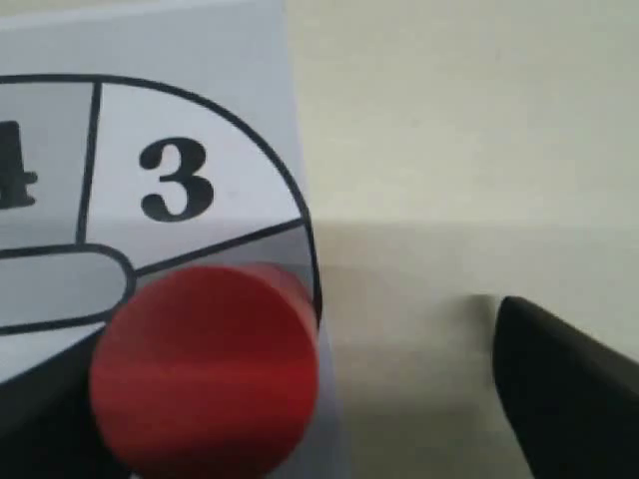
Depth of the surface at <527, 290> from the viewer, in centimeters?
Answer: 13.1 cm from the camera.
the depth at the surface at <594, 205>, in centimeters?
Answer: 13.3 cm from the camera.
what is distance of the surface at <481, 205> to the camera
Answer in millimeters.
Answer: The camera is 133 mm from the surface at <481, 205>.
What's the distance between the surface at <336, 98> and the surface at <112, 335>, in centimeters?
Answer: About 8.4 cm, straight-line.
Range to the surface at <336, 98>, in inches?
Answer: I'd estimate 5.3 in.
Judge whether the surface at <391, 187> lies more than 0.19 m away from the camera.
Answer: no
